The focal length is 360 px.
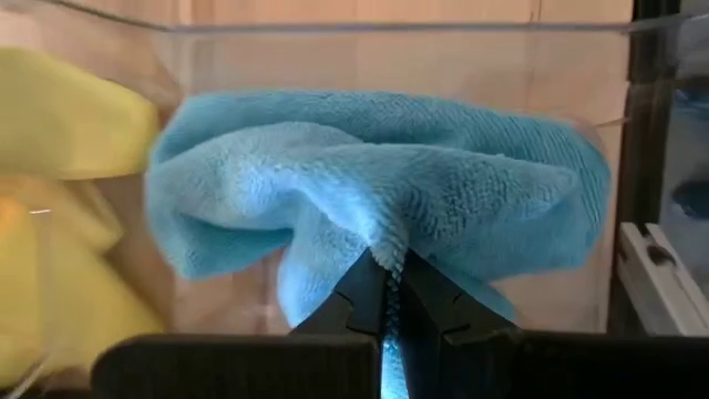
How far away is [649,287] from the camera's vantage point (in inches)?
6.52

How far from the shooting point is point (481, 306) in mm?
69

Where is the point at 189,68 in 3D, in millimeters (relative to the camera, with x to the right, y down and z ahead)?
(-89, -72, 190)

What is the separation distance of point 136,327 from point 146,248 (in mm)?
42

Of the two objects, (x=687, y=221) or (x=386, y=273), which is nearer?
(x=386, y=273)

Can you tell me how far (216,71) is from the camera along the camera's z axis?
0.622ft

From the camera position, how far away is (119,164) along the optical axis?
178 mm

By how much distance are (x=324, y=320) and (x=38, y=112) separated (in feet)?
0.605

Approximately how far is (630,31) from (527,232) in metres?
0.139

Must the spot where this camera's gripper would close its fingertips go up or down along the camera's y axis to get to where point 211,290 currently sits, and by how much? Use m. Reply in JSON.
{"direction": "down", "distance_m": 0.030}

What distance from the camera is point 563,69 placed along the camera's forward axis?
0.182 metres

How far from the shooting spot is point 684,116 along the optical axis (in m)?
0.180

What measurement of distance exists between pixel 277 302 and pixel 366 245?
0.377 ft

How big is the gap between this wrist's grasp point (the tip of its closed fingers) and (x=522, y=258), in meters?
0.049

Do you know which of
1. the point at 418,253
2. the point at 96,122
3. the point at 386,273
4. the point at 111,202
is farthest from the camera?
the point at 111,202

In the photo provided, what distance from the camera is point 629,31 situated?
179mm

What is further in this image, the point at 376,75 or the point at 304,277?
the point at 376,75

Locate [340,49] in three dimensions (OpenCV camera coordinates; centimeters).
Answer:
(-0.9, -8.0, 18.6)

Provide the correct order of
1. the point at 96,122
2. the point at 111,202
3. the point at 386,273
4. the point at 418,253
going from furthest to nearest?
1. the point at 111,202
2. the point at 96,122
3. the point at 418,253
4. the point at 386,273

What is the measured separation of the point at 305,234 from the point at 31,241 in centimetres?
15.1

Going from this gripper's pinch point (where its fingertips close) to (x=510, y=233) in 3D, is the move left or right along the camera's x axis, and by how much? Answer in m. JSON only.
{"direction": "right", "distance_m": 0.040}

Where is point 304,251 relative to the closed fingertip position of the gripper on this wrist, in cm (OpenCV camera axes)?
(-2.7, -0.4, 0.4)

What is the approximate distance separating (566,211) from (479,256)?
3.5 cm

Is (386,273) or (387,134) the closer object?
(386,273)

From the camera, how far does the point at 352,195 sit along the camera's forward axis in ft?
0.330

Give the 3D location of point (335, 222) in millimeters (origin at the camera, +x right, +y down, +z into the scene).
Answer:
(-7, 6, 106)

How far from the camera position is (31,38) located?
0.192 m
